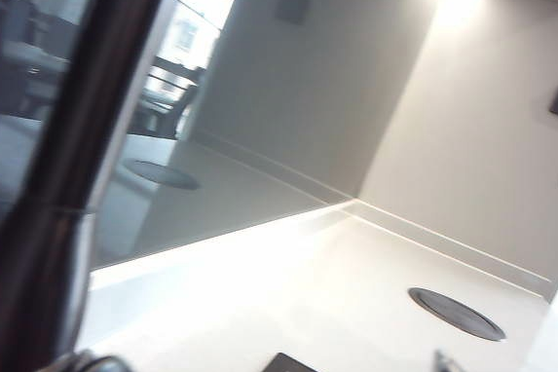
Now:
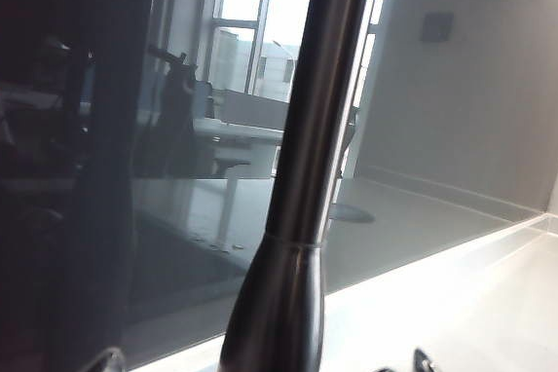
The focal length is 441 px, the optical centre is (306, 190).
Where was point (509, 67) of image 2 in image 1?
[344, 62]
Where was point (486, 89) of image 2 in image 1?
[320, 77]
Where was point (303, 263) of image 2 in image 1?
[67, 230]
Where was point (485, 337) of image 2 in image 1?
[281, 307]
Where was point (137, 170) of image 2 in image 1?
out of view
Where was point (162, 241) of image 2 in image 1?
out of view
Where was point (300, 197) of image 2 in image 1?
[73, 156]
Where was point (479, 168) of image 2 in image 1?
[304, 151]
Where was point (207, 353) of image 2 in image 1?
out of view
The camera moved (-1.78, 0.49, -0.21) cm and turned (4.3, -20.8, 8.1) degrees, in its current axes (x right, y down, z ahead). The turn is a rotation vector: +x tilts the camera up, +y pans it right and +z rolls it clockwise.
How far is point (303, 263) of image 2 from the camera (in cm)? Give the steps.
In image 1: (67, 230)
Lens distortion: small
Corrected for the turn = (67, 230) rotated by (-4.3, 20.8, -8.1) degrees = (254, 277)
Disparity in x = 254 - 303 = -49 px
Pixels from centre = 254 - 306 = -52 px
Depth = (focal length · move right - pixels from centre · move ahead) / disparity = (441 · (-1.78) - (-52) · (-0.21)) / (-49) = (-784.98 - 10.92) / (-49) = -795.9 / (-49) = 16.2 cm
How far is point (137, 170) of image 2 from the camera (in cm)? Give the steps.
In image 1: out of view, so can't triangulate
Estimated depth ≈ 21.5 cm
